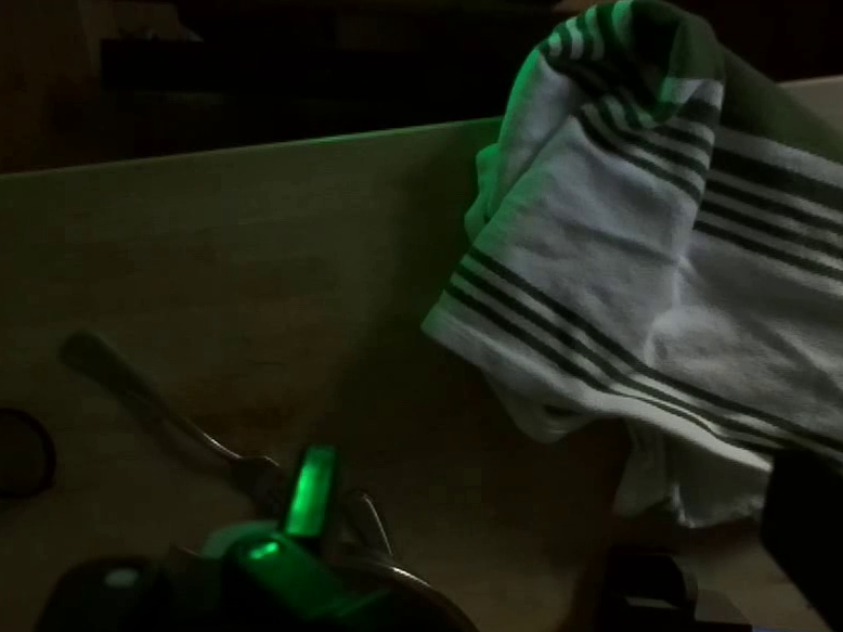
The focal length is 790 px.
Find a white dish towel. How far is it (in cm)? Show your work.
Position in the image: (728, 288)
Edges: (617, 418), (823, 123)
Size in pixels = √((823 − 617)² + (418 − 123)²) = 360 px
True size ≈ 19.8 cm
Depth = focal length × true size / size in pixels = 790 × 19.8 / 360 = 43.5 cm
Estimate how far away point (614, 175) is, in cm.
43.1
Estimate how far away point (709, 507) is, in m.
0.50
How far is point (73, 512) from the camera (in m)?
0.53
